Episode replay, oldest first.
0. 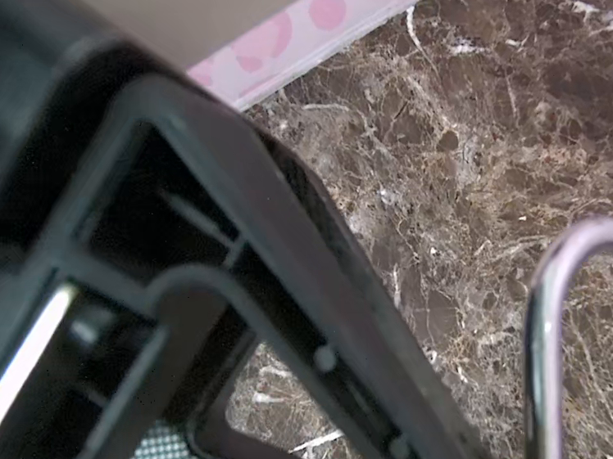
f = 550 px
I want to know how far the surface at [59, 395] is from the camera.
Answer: approx. 7.1 cm
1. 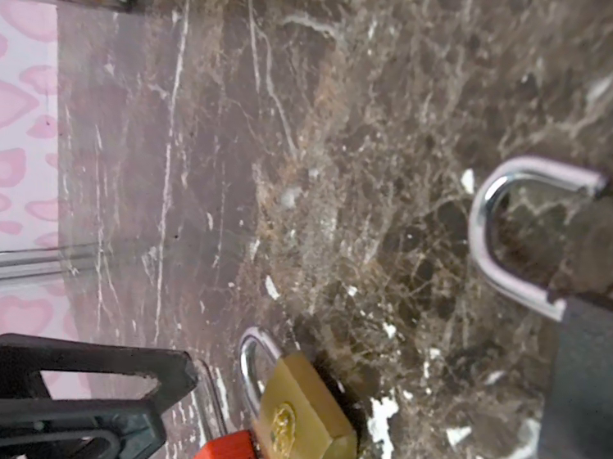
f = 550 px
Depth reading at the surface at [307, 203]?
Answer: approx. 19.3 cm
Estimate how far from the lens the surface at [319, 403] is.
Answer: approx. 17.6 cm
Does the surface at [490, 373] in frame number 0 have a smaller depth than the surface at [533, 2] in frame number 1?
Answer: no
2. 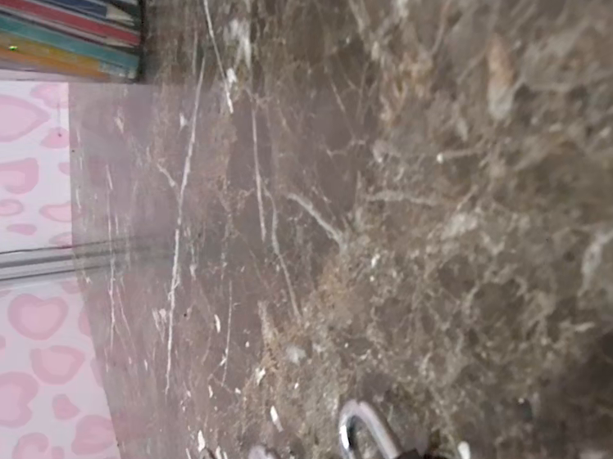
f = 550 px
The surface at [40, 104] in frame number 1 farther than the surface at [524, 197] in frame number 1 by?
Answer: approx. 61.3 cm
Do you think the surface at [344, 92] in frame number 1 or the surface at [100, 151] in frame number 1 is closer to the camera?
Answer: the surface at [344, 92] in frame number 1
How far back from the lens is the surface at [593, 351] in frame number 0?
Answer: approx. 27.7 cm
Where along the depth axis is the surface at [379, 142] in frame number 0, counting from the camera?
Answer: approx. 41.3 cm
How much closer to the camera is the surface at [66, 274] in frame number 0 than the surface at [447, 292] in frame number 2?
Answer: 5.2 cm
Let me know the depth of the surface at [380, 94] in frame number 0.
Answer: approx. 43.3 cm
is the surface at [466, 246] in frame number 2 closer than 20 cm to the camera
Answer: yes
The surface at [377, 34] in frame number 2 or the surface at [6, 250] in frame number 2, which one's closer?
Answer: the surface at [377, 34] in frame number 2
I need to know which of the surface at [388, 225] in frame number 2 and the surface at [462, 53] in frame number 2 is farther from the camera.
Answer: the surface at [388, 225] in frame number 2
